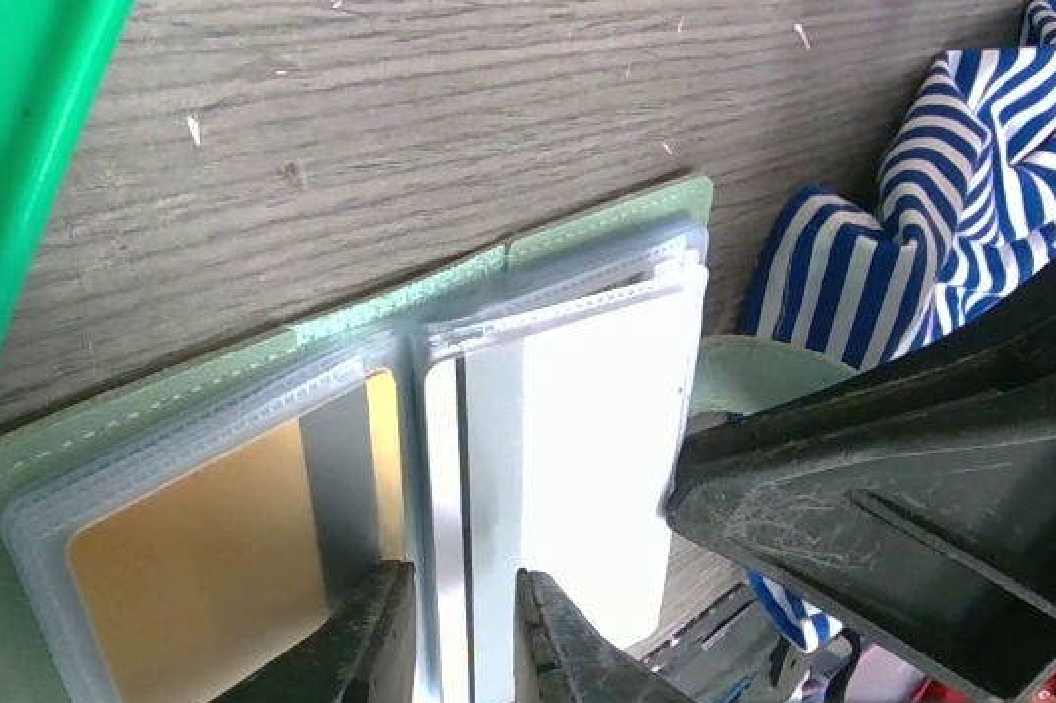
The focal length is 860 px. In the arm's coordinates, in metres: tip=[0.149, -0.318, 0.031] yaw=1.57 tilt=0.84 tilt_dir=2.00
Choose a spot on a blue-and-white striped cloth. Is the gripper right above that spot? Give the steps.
Blue-and-white striped cloth: at (1053, 119)
Spot straight below the gripper: (413, 554)
Error right in the image ~ 0.229 m
Error up in the image ~ 0.053 m
Image right, in the arm's axes = (cos(yaw), sin(yaw)) = (cos(1.57), sin(1.57)) = (0.001, 1.000)
Image up, in the arm's axes = (-sin(yaw), cos(yaw)) = (-1.000, 0.001)
Move = error right * image right + error up * image up = 0.229 * (0.001, 1.000) + 0.053 * (-1.000, 0.001) = (-0.053, 0.229) m
Target = tip + move = (0.149, -0.318) + (-0.053, 0.229) = (0.096, -0.089) m
Distance to move = sqrt((-0.053)**2 + 0.229**2) = 0.235 m
Lined up (within 0.02 m)? 0.235 >= 0.02, so no
